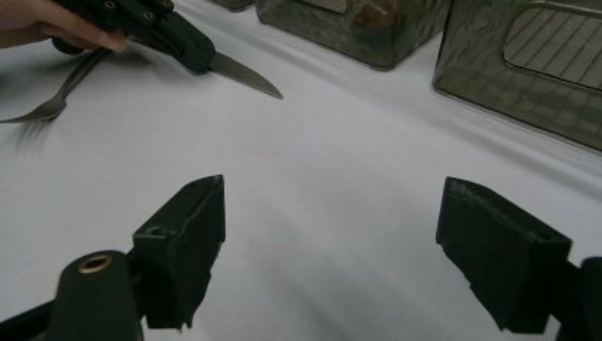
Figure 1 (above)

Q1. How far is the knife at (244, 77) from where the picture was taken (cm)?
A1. 23.3cm.

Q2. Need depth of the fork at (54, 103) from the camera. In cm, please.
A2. 23.4cm.

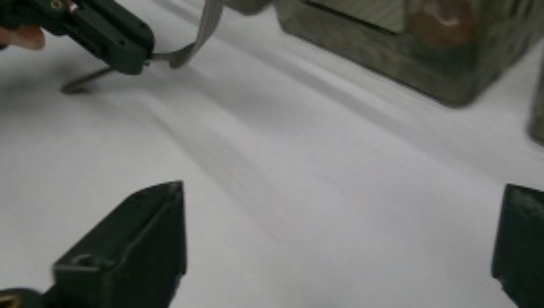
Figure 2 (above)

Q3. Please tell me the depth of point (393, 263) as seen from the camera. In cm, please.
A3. 16.7cm.

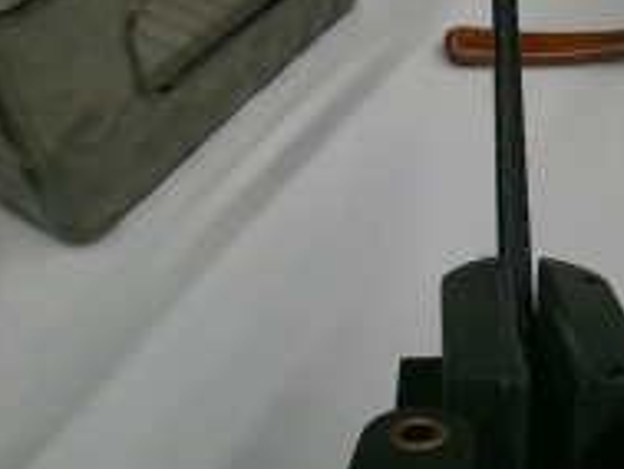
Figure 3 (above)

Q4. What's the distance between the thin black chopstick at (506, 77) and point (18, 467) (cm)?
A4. 14.5cm.

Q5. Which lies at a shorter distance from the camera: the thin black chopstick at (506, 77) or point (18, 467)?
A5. The thin black chopstick at (506, 77).

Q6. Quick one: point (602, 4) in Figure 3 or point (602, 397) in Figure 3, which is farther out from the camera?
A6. Point (602, 4) in Figure 3.

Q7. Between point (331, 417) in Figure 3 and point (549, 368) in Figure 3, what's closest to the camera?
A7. Point (549, 368) in Figure 3.

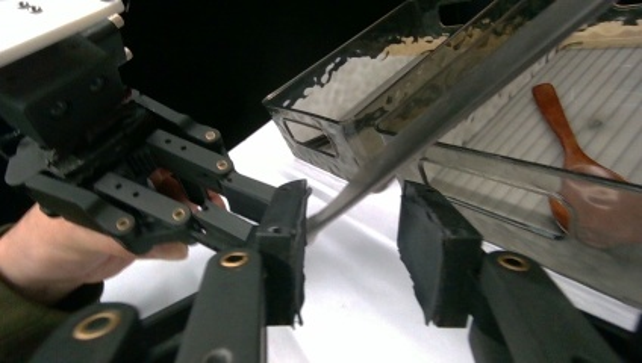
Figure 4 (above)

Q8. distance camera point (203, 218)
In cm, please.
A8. 13.7cm.

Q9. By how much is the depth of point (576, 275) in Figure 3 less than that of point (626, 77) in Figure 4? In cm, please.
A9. 16.3cm.

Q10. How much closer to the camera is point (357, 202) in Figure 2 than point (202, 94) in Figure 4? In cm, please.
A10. 73.3cm.

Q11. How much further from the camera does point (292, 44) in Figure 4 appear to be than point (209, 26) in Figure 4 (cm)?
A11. 14.7cm.

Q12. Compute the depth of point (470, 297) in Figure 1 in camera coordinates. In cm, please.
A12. 11.8cm.

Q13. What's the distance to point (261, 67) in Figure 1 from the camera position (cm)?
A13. 24.0cm.

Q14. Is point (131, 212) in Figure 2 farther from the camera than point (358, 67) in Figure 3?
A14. No.

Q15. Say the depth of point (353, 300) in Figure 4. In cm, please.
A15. 21.8cm.

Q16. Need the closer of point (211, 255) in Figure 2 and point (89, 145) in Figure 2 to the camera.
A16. Point (211, 255) in Figure 2.

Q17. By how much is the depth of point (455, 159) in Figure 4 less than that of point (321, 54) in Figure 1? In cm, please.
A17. 7.0cm.

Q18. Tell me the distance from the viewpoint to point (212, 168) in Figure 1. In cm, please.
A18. 17.7cm.

